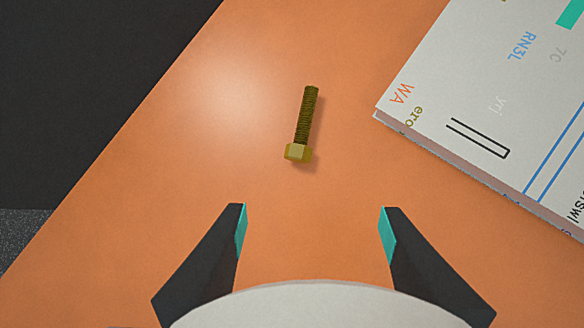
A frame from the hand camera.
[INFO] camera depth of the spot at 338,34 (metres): 0.24
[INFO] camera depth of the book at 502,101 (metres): 0.19
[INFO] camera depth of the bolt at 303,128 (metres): 0.22
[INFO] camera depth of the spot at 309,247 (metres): 0.22
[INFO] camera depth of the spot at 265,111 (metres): 0.24
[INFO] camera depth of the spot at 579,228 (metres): 0.17
